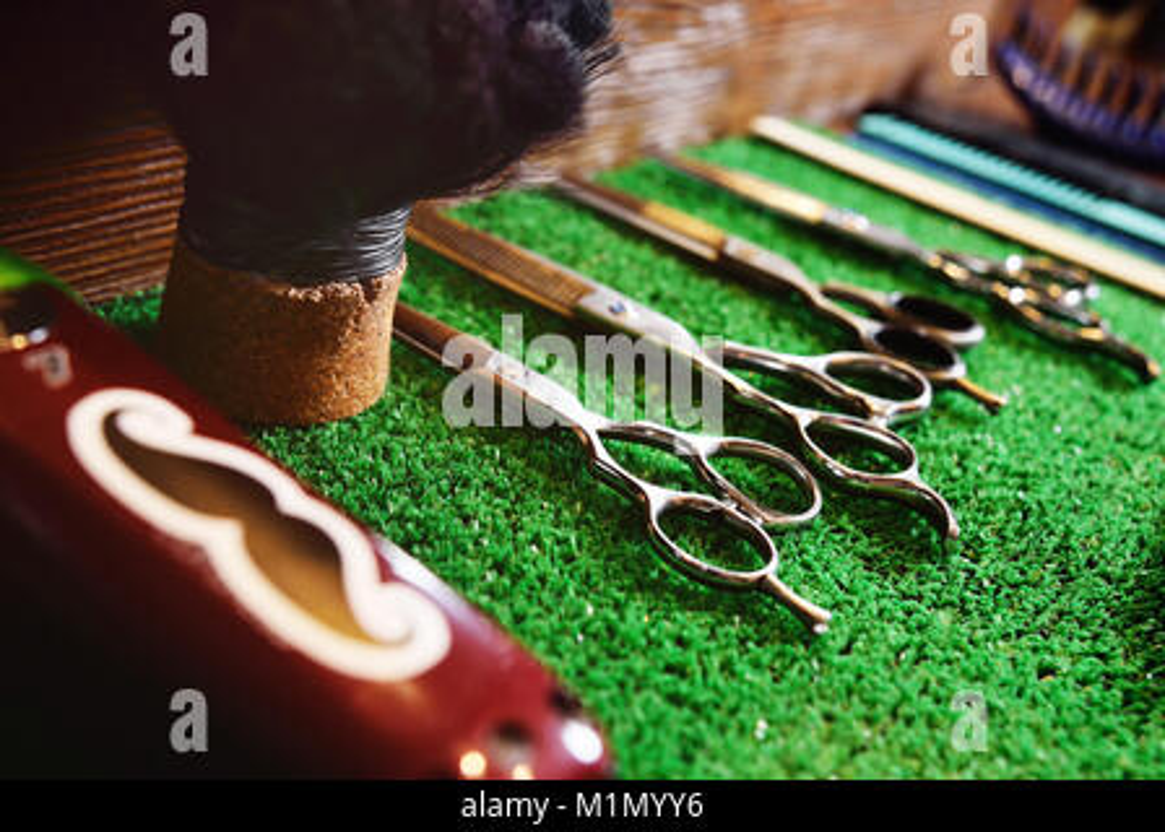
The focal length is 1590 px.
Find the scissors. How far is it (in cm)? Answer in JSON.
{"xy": [716, 367], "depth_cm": 36.6}
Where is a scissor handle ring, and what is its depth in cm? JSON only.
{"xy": [713, 477], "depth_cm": 33.1}
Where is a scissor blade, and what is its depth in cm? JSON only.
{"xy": [549, 282], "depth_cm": 38.9}
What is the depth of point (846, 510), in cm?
34.6
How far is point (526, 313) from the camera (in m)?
0.390
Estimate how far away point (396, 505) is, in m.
0.322
